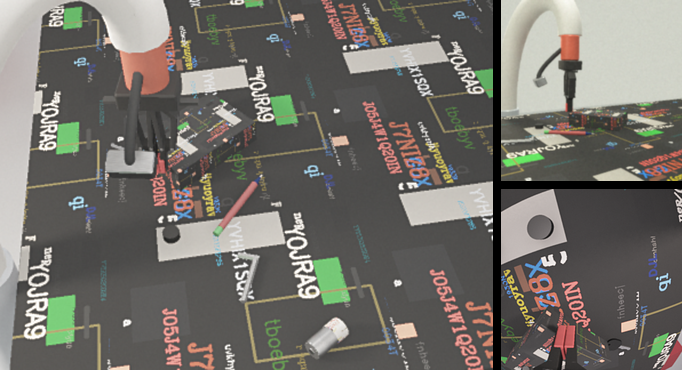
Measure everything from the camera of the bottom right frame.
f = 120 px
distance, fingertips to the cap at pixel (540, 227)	4.0 inches
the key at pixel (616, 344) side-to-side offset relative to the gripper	right 2.8 inches
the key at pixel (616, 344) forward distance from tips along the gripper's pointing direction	1.5 inches
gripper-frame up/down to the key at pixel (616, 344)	down 2.7 inches
